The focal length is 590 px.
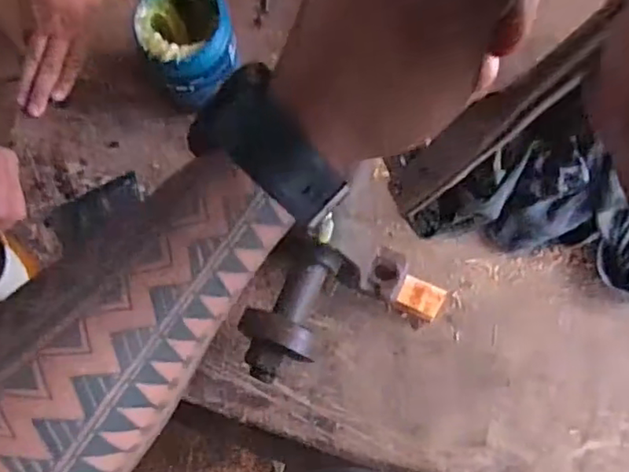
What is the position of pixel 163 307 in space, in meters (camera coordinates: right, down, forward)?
(-0.063, 0.030, 0.241)

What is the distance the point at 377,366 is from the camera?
0.579m

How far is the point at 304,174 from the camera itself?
9.87 inches

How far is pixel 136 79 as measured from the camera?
2.091ft

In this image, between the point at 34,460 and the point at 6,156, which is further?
the point at 6,156

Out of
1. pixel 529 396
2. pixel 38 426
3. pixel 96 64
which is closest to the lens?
pixel 38 426

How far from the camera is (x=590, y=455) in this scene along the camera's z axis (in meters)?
0.554

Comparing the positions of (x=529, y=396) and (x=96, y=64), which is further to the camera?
(x=96, y=64)

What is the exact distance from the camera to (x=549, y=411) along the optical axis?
56.9 cm

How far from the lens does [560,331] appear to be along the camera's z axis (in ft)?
1.910

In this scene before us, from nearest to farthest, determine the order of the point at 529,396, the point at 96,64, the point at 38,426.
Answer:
the point at 38,426
the point at 529,396
the point at 96,64

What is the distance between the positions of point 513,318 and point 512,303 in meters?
0.014

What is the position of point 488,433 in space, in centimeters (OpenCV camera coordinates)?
(16.5, 19.0, 56.7)

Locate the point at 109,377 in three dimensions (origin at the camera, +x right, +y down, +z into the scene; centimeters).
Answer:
(-8.6, 5.9, 23.6)

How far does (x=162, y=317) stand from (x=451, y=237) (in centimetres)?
41.4

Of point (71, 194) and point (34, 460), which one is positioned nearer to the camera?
point (34, 460)

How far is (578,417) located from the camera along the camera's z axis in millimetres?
564

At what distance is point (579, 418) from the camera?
56.3 centimetres

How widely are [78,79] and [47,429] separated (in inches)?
20.13

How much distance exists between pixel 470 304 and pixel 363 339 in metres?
0.108

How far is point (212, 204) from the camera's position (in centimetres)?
24.2

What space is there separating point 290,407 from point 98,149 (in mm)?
342

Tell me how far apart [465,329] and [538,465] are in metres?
0.142
